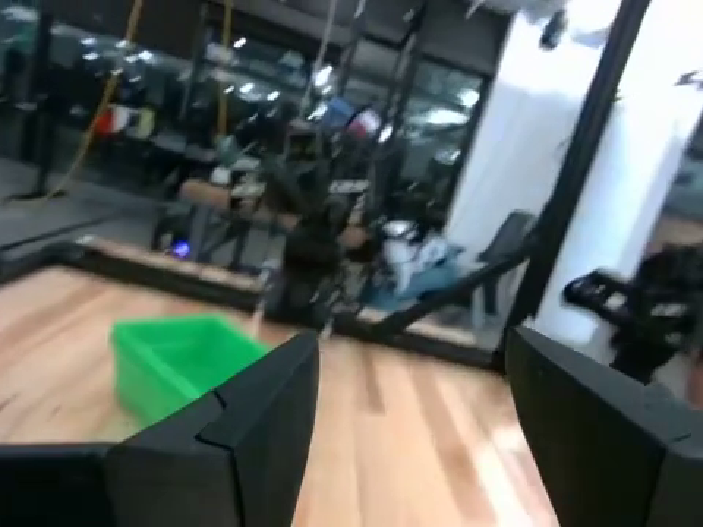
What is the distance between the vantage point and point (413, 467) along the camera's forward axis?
19.01 inches

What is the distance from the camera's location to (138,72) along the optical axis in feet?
12.802

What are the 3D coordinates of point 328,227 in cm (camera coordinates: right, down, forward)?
(-3.1, -5.1, 67.9)

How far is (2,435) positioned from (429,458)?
388mm

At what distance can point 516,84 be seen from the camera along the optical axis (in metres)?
3.831

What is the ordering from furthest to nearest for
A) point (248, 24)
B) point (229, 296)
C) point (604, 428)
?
point (248, 24)
point (229, 296)
point (604, 428)

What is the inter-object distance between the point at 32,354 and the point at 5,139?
15.171 feet

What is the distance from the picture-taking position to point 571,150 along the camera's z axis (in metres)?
0.761

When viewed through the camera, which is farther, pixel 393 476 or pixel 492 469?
pixel 492 469

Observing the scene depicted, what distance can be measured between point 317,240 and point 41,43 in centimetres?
437.3

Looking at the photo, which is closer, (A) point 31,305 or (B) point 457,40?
(A) point 31,305

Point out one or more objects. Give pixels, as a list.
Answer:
- green mesh basket (180, 359)

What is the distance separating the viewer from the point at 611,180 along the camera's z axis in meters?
3.772

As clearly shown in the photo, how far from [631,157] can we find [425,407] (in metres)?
3.859

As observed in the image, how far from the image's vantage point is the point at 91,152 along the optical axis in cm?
407.1

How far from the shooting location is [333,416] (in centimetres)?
53.5

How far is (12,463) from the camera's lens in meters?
0.036

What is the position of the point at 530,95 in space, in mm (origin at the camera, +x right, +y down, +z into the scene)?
(1470, -1371, 3828)
